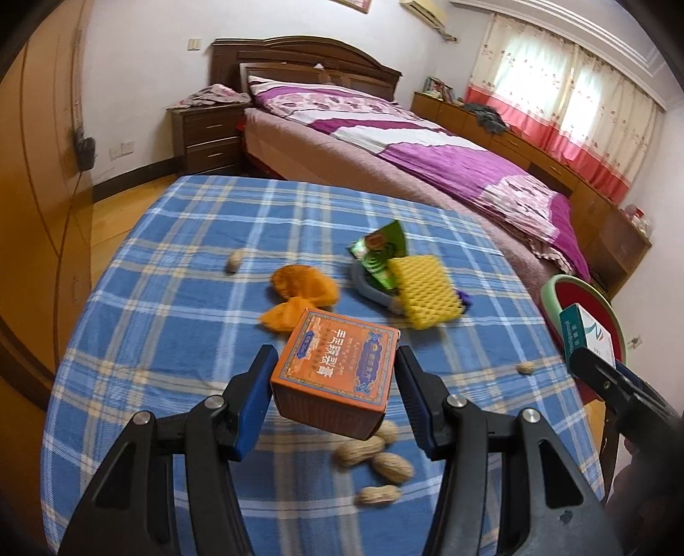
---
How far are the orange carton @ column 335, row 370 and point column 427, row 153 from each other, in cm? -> 106.7 cm
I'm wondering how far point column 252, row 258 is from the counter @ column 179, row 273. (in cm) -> 8.0 cm
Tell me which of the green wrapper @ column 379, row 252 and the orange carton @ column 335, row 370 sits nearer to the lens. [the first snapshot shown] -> the orange carton
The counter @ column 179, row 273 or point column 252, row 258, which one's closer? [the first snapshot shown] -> the counter @ column 179, row 273
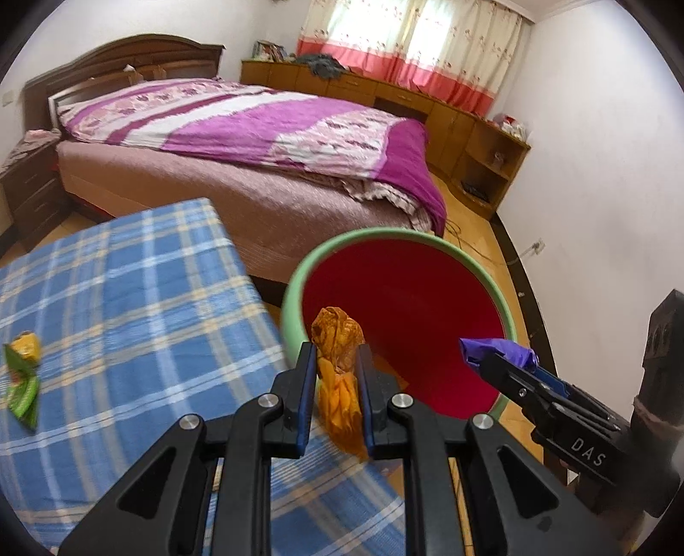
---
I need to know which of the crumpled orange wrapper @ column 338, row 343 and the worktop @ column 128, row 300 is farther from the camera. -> the worktop
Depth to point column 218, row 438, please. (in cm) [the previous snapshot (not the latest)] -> 6.1 cm
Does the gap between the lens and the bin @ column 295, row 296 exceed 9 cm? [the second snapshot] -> yes
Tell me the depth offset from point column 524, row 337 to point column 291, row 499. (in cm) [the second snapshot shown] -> -99.9 cm
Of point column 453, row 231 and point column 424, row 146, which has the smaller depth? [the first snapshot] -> point column 453, row 231
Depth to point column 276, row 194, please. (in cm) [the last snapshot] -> 60.6 cm
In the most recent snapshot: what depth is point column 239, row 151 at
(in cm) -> 63.5 cm
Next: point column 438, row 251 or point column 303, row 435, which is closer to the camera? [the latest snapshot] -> point column 303, row 435
